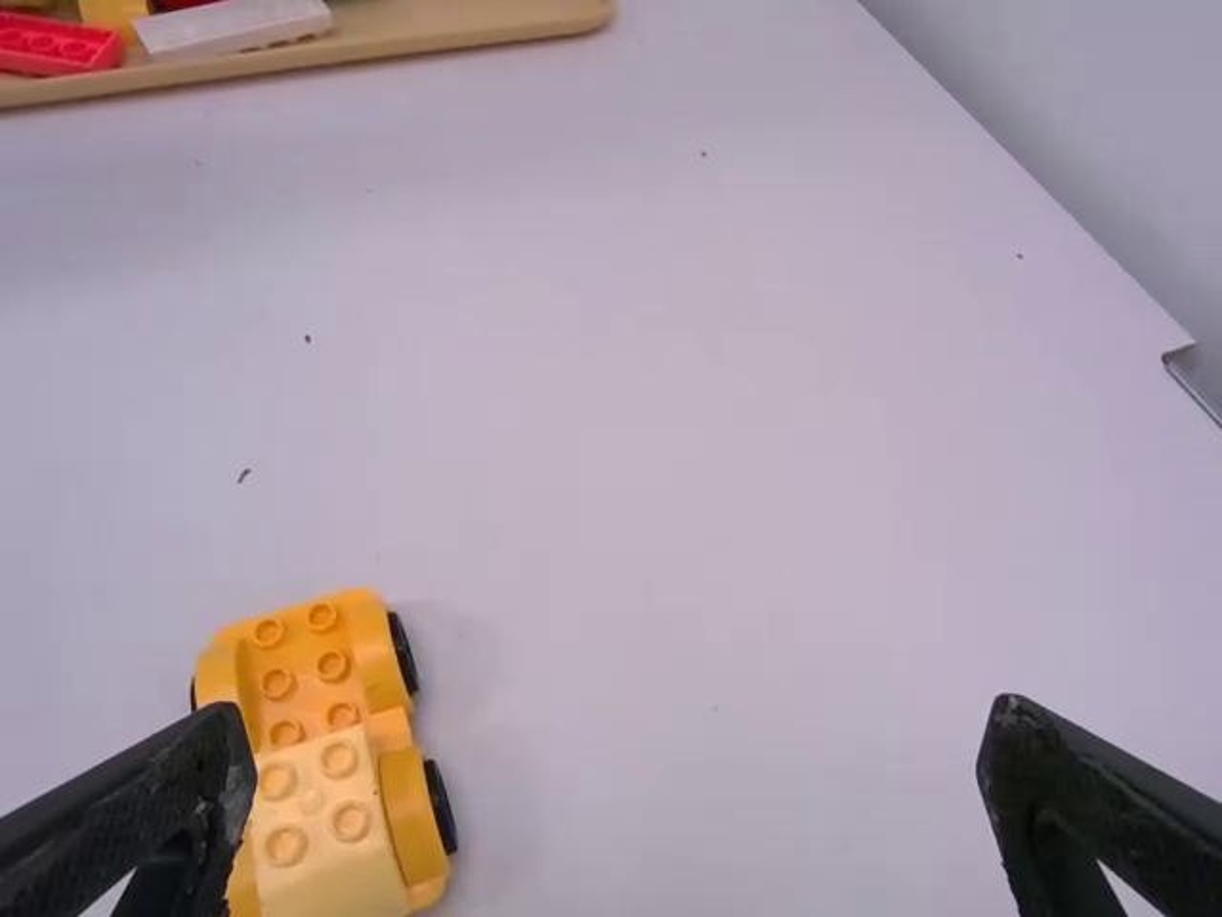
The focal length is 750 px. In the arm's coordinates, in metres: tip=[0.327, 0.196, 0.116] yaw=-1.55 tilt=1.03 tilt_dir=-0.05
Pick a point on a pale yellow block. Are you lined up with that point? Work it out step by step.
Pale yellow block: pixel (316, 831)
Going straight down, the gripper lands at: (565, 862)
Error right in the picture ≈ -0.064 m
Error up in the picture ≈ 0.003 m
Picture right, in the arm's axes = (cos(yaw), sin(yaw)) = (cos(-1.55), sin(-1.55)) = (0.021, -1.000)
Picture up, in the arm's axes = (-sin(yaw), cos(yaw)) = (1.000, 0.021)
Move = error right × picture right + error up × picture up = -0.064 × (0.021, -1.000) + 0.003 × (1.000, 0.021) = (0.002, 0.064) m
Target = tip + move = (0.327, 0.196) + (0.002, 0.064) = (0.329, 0.260) m
Length of the move = √(0.002² + 0.064²) = 0.064 m
Lined up (within 0.02 m)? 0.064 ≥ 0.02, so no
